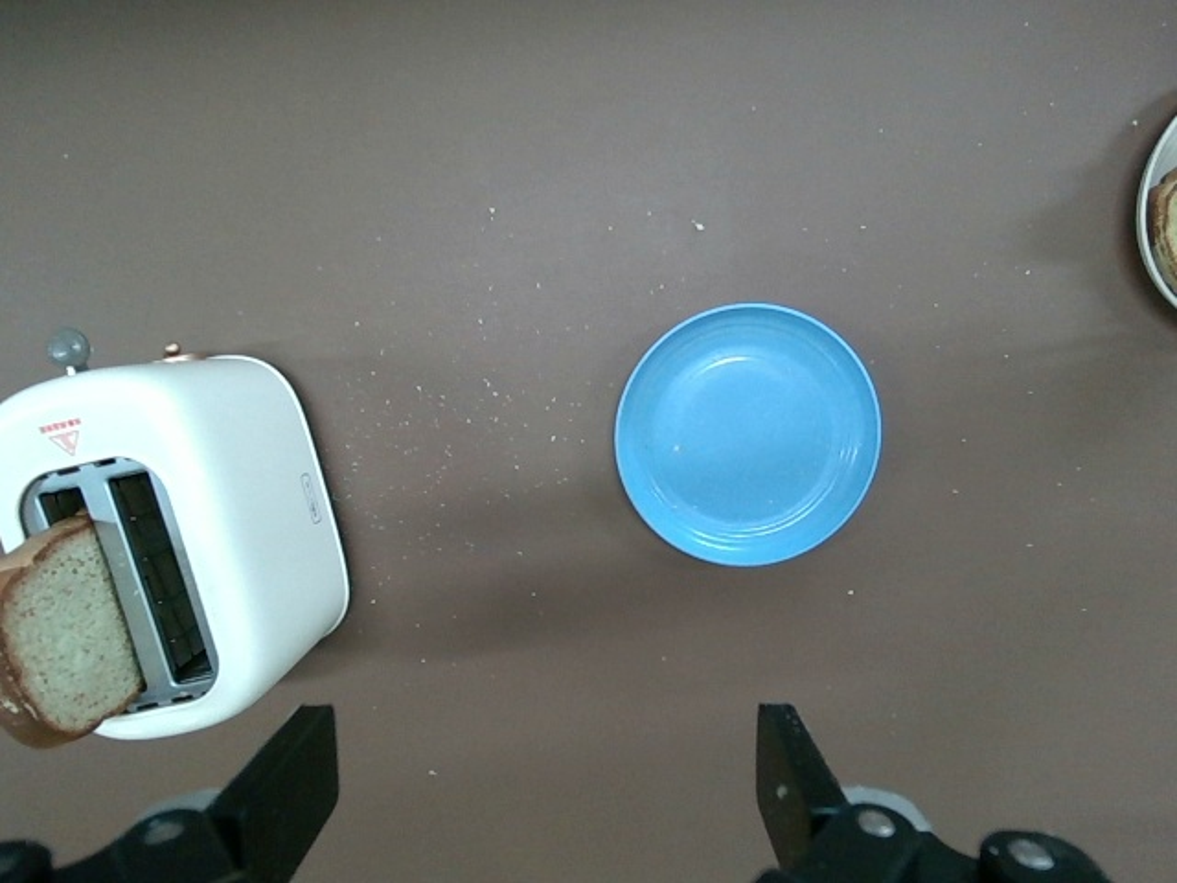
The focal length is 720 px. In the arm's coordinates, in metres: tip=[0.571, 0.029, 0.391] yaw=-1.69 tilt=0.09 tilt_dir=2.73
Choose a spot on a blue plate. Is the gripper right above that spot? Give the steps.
Blue plate: at (749, 424)
Going straight down, the gripper lands at: (595, 440)
Gap right in the image ≈ 0.118 m
Gap up in the image ≈ 0.012 m
Image right, in the arm's axes = (cos(yaw), sin(yaw)) = (cos(-1.69), sin(-1.69)) = (-0.119, -0.993)
Image up, in the arm's axes = (-sin(yaw), cos(yaw)) = (0.993, -0.119)
Move = gap right · image right + gap up · image up = 0.118 · (-0.119, -0.993) + 0.012 · (0.993, -0.119) = (-0.002, -0.119) m
Goal = tip + move = (0.571, 0.029) + (-0.002, -0.119) = (0.569, -0.090) m
Length of the move = √((-0.002)² + (-0.119)²) = 0.119 m
Lined up (within 0.02 m)? 0.119 ≥ 0.02, so no
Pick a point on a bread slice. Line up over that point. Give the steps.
Bread slice: at (70, 672)
Going straight down, the gripper lands at: (595, 440)
Gap right in the image ≈ -0.274 m
Gap up in the image ≈ -0.087 m
Image right, in the arm's axes = (cos(yaw), sin(yaw)) = (cos(-1.69), sin(-1.69)) = (-0.119, -0.993)
Image up, in the arm's axes = (-sin(yaw), cos(yaw)) = (0.993, -0.119)
Move = gap right · image right + gap up · image up = -0.274 · (-0.119, -0.993) + (-0.087) · (0.993, -0.119) = (-0.054, 0.282) m
Goal = tip + move = (0.571, 0.029) + (-0.054, 0.282) = (0.517, 0.311) m
Length of the move = √((-0.054)² + 0.282²) = 0.287 m
Lined up before moving (within 0.02 m)? 0.287 ≥ 0.02, so no
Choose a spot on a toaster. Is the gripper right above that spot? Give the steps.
Toaster: at (186, 451)
Going straight down, the gripper lands at: (595, 440)
Gap right in the image ≈ -0.227 m
Gap up in the image ≈ 0.022 m
Image right, in the arm's axes = (cos(yaw), sin(yaw)) = (cos(-1.69), sin(-1.69)) = (-0.119, -0.993)
Image up, in the arm's axes = (-sin(yaw), cos(yaw)) = (0.993, -0.119)
Move = gap right · image right + gap up · image up = -0.227 · (-0.119, -0.993) + 0.022 · (0.993, -0.119) = (0.049, 0.223) m
Goal = tip + move = (0.571, 0.029) + (0.049, 0.223) = (0.620, 0.252) m
Length of the move = √(0.049² + 0.223²) = 0.228 m
Lined up (within 0.02 m)? 0.228 ≥ 0.02, so no
